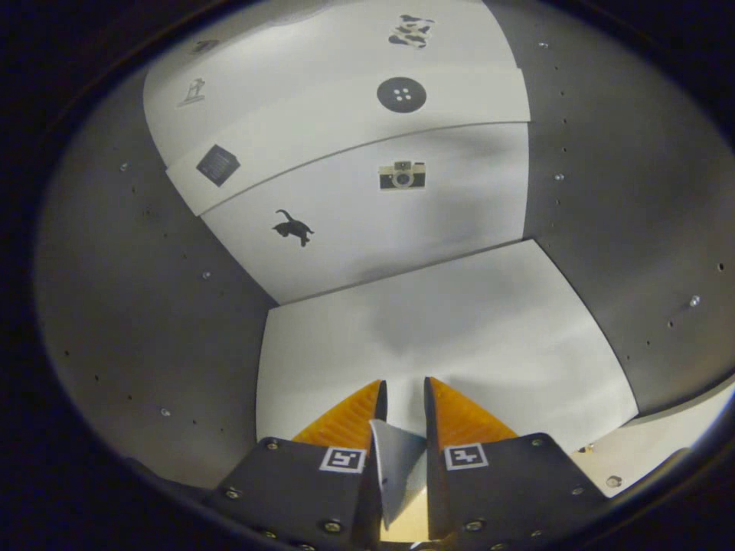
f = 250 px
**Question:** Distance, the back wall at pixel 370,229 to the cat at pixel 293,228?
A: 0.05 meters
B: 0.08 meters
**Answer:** B

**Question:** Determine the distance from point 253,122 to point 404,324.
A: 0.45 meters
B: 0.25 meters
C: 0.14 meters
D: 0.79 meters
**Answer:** B

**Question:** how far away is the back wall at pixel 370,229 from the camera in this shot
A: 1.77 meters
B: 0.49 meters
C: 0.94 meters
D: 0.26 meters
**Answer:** D

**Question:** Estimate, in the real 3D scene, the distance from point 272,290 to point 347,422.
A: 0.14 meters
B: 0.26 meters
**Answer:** B

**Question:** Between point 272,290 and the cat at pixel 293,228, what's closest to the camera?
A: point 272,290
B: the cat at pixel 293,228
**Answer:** B

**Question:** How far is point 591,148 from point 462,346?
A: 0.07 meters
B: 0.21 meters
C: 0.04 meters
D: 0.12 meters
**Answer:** B

